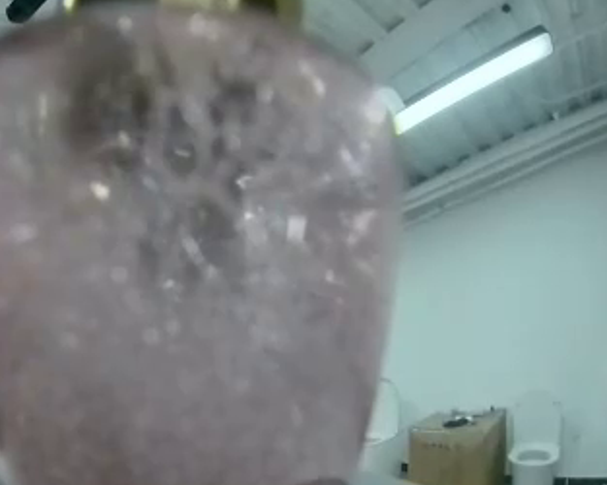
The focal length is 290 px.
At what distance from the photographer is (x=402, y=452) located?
2455 millimetres

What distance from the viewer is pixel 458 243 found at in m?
2.86

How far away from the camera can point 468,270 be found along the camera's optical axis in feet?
8.96

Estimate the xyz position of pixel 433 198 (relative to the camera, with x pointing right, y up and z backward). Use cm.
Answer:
(114.7, 40.4, -273.4)

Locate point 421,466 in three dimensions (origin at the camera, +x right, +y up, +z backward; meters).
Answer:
(0.934, -1.445, -1.713)

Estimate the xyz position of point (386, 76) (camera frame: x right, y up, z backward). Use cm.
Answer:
(53.3, 98.9, -180.1)

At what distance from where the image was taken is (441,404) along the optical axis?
2.51 metres

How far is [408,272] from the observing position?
3.14 metres

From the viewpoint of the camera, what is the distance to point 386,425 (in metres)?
2.47

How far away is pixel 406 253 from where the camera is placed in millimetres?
3207

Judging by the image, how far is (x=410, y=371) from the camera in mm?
2806

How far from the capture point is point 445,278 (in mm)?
2859

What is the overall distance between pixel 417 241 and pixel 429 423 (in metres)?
1.76

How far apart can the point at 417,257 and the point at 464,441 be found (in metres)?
1.81
